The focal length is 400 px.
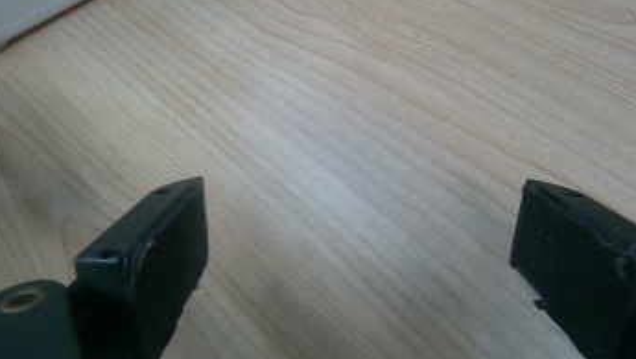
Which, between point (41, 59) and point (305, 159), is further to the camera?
point (41, 59)

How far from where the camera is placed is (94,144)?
15.2 cm

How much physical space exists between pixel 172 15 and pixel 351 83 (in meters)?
0.093

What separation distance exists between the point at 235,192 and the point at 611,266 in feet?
0.352

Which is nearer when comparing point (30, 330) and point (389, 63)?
point (30, 330)

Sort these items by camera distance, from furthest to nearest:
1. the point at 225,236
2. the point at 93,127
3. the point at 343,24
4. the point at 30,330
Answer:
the point at 343,24, the point at 93,127, the point at 225,236, the point at 30,330

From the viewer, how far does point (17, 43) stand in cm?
18.1

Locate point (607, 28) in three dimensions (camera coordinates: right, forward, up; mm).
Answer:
(126, 173, 66)

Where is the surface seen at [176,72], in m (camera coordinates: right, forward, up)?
(-0.060, 0.169, 0.045)

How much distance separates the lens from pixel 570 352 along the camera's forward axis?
110mm

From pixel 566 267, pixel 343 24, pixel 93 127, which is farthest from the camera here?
pixel 343 24

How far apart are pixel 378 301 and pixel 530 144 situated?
81 mm

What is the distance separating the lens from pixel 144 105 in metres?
0.160

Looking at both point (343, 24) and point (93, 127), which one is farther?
point (343, 24)

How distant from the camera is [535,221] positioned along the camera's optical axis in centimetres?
8.7

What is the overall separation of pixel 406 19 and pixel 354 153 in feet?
0.250

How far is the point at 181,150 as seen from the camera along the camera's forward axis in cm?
14.9

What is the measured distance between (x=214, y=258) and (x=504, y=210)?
0.096 metres

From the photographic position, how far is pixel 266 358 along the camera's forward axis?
113 millimetres

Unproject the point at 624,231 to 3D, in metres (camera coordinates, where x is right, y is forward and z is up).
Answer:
(0.053, 0.069, -0.009)

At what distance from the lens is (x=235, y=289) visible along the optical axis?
123 mm

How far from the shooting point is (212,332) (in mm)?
117

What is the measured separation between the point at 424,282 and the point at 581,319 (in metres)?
0.051
